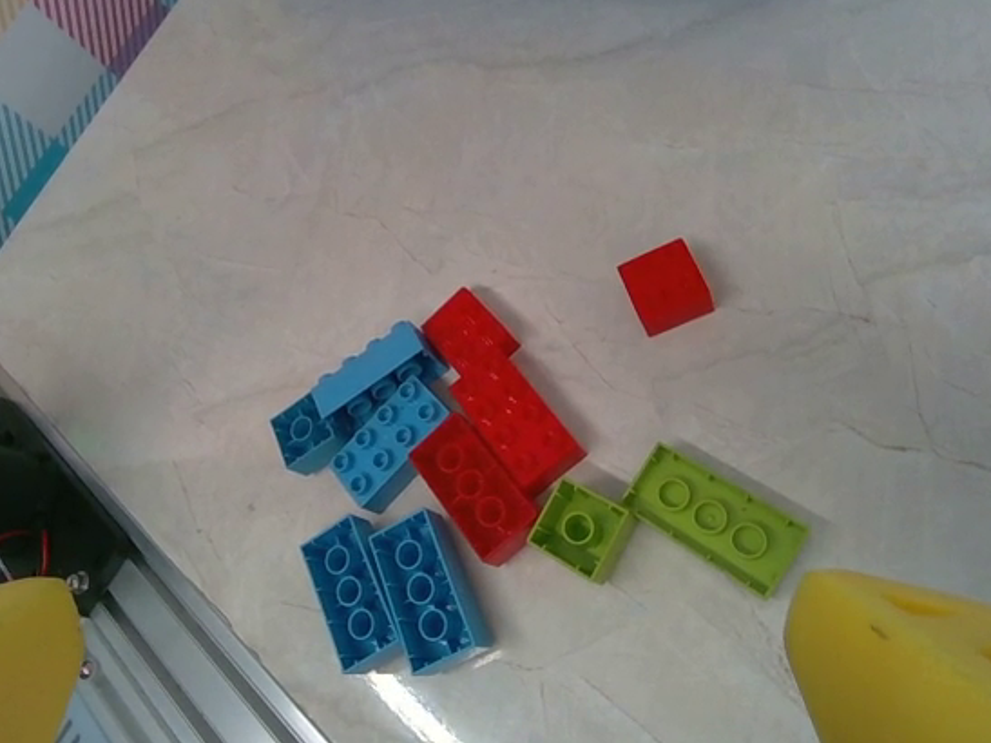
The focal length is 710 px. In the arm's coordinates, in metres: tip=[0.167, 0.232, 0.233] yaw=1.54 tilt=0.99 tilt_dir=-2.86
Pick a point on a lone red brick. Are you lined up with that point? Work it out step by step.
Lone red brick: at (663, 287)
Where the gripper would land, going straight down: (674, 668)
Error right in the picture: about 0.021 m
Error up in the picture: about 0.153 m
Picture right, in the arm's axes = (cos(yaw), sin(yaw)) = (cos(1.54), sin(1.54)) = (0.031, 1.000)
Picture up, in the arm's axes = (-sin(yaw), cos(yaw)) = (-1.000, 0.031)
Move = error right * picture right + error up * picture up = 0.021 * (0.031, 1.000) + 0.153 * (-1.000, 0.031) = (-0.152, 0.026) m
Goal = tip + move = (0.167, 0.232) + (-0.152, 0.026) = (0.015, 0.258) m
Length of the move = sqrt((-0.152)^2 + 0.026^2) = 0.154 m
Lined up (within 0.02 m)? 0.154 >= 0.02, so no
